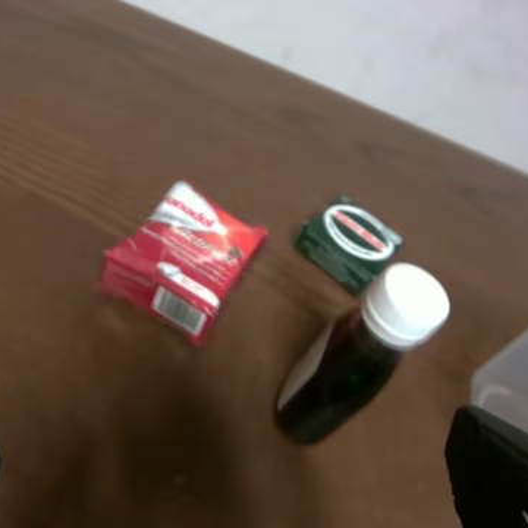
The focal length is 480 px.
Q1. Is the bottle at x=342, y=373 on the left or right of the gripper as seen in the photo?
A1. Right

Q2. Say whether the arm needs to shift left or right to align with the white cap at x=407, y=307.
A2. Right

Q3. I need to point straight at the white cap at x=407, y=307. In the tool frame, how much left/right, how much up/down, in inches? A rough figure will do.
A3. Right by 3 in, down by 1 in

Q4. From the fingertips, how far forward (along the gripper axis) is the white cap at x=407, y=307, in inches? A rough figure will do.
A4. 4 in

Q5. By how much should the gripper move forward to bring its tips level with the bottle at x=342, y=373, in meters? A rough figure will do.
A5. 0.10 m

